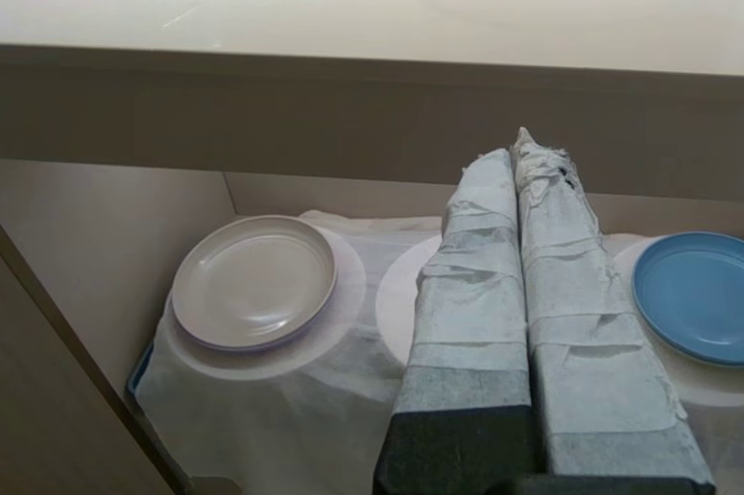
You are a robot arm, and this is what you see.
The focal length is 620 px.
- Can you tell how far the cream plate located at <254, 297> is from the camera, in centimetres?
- 73.8 centimetres from the camera.
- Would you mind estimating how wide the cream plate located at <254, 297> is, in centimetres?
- Around 19.1 centimetres across.
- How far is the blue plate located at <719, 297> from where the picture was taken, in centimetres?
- Maybe 73.8 centimetres.
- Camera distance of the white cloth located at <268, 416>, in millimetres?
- It's 675 millimetres away.
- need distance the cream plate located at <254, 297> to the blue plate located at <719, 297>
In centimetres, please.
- 55.3 centimetres or so.
